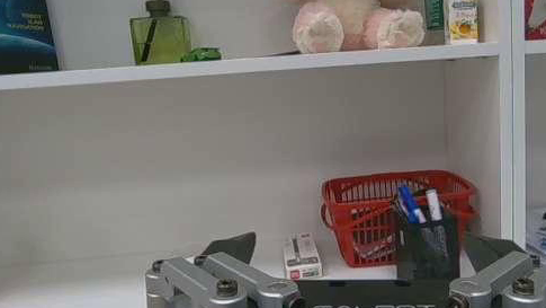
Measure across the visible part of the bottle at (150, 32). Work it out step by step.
Physical span ~ 9.7 cm
Opposite edges: (130, 34), (188, 29)
Span in the image = sqrt((188 - 130)**2 + (34 - 29)**2) = 58 px
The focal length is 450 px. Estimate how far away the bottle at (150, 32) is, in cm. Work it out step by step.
Depth = focal length * physical span / span in the image = 450 * 9.7 / 58 = 75.3 cm
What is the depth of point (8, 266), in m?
0.824
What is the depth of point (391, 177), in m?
0.867
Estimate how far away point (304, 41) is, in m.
0.615
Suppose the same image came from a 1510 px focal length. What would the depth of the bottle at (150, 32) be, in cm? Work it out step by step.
Depth = focal length * physical span / span in the image = 1510 * 9.7 / 58 = 252.5 cm
